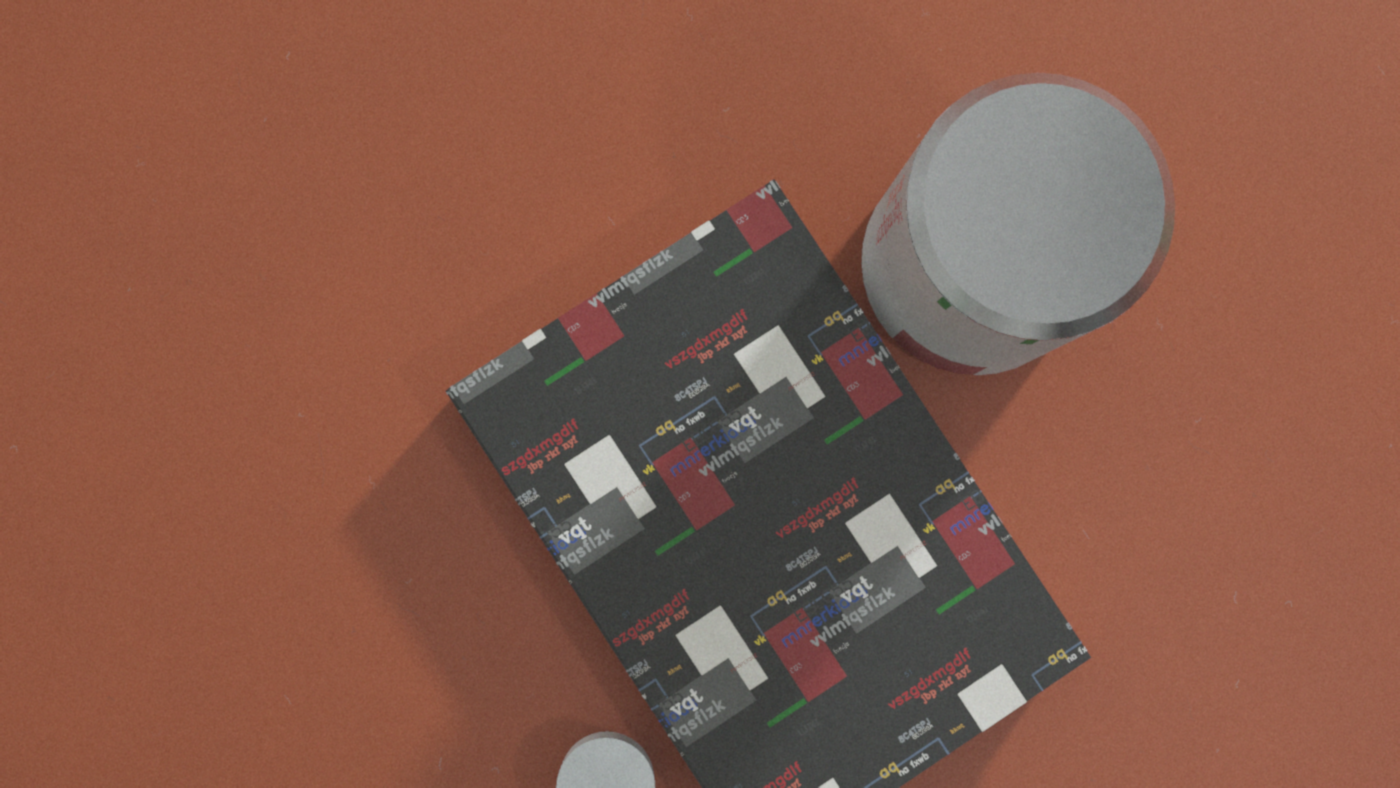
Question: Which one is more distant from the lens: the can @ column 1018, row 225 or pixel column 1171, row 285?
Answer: pixel column 1171, row 285

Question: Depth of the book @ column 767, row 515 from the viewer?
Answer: approximately 22.8 inches

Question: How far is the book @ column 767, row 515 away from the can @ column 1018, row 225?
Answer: approximately 5.1 inches

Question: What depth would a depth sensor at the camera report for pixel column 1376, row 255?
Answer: approximately 24.4 inches

